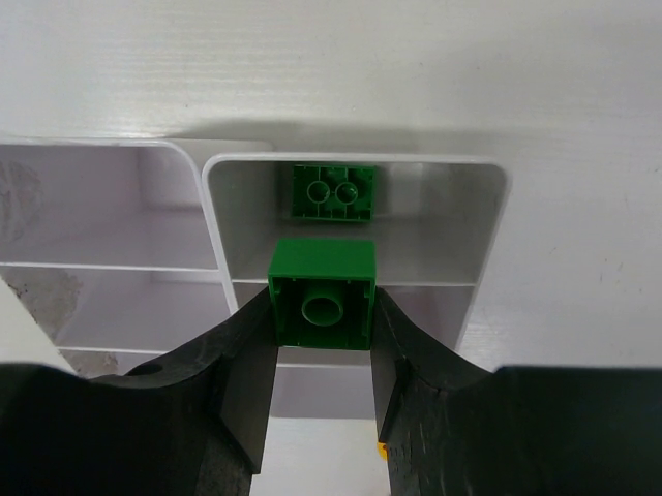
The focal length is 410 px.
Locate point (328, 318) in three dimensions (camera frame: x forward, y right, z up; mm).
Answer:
(133, -4, -24)

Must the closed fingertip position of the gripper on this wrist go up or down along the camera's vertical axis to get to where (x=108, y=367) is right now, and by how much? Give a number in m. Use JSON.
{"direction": "down", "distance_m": 0.051}

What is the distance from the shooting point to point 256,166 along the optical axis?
17.5 centimetres

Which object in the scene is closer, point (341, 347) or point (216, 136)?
point (341, 347)

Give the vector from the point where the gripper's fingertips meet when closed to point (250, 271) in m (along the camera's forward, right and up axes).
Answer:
(0.011, -0.029, 0.009)

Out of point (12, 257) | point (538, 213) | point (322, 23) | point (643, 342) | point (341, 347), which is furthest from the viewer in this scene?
point (643, 342)

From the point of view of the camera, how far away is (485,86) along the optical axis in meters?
0.239

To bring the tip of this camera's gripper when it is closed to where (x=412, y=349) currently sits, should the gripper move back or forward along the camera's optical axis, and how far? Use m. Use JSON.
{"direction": "back", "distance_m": 0.060}

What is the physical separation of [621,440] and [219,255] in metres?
0.133

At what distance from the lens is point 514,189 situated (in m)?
0.255

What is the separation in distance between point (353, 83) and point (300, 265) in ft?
0.505

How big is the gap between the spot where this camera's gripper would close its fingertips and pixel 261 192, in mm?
65

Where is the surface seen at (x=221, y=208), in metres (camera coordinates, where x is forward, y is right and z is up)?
(0.138, -0.040, 0.013)

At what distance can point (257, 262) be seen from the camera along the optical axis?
16.8cm

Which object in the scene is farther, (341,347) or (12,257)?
(12,257)

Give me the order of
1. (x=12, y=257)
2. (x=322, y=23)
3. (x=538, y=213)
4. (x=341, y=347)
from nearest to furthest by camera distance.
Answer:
(x=341, y=347) → (x=12, y=257) → (x=322, y=23) → (x=538, y=213)

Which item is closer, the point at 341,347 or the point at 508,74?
the point at 341,347

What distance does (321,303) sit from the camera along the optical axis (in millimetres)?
137

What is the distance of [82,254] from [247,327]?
4.21 inches

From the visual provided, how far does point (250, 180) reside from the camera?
0.552 ft

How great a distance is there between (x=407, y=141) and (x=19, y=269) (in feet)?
0.679

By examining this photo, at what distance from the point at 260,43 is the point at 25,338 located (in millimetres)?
268

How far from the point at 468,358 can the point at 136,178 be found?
0.829 ft

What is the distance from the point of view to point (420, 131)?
24.7 centimetres

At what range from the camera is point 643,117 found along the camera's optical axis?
0.240 m

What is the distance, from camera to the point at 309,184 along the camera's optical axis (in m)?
0.227

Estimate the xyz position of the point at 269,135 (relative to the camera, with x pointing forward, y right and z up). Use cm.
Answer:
(25.1, -4.4, 6.8)
